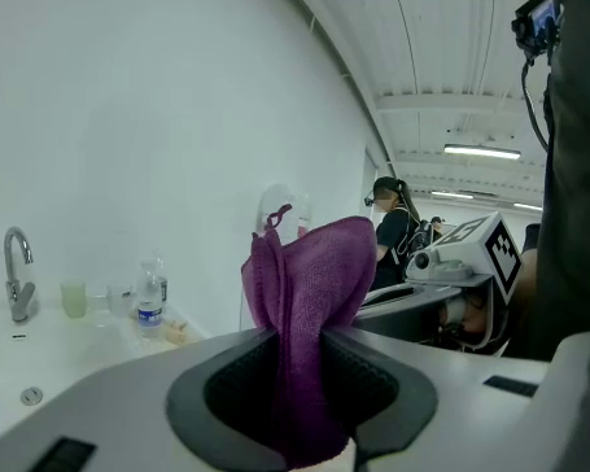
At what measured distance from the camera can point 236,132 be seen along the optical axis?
86.4 centimetres

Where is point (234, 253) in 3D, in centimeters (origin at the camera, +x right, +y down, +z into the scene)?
(-30.9, 8.9, 96.5)

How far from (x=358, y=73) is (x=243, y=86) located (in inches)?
62.08

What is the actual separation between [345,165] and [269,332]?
2.173 meters

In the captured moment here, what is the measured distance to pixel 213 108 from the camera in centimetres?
73.5

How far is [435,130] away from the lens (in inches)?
101.01

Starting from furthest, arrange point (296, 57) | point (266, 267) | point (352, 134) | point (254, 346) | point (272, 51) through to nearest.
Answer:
point (352, 134), point (296, 57), point (272, 51), point (266, 267), point (254, 346)

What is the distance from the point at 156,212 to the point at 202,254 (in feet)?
0.904

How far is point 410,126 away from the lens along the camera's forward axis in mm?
2671

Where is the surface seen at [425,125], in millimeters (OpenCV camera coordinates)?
(2082, -1762, 2509)

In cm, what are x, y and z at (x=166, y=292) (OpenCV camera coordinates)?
(-42.5, 18.8, 57.0)

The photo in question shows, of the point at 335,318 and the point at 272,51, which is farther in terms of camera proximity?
the point at 272,51

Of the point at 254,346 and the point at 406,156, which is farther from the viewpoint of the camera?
the point at 406,156

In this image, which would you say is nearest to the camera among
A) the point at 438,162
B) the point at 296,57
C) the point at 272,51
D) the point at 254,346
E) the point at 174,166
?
the point at 254,346

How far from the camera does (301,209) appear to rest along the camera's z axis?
977 millimetres

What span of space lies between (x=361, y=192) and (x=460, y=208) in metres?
3.665

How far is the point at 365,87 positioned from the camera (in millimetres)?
1855

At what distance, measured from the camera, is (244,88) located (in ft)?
2.757

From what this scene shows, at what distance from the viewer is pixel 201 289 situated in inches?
32.82

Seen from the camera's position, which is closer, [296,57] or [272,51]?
[272,51]

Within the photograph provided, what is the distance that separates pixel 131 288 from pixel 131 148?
46.5 centimetres

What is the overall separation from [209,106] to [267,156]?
42.0 centimetres

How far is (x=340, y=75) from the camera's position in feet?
5.601
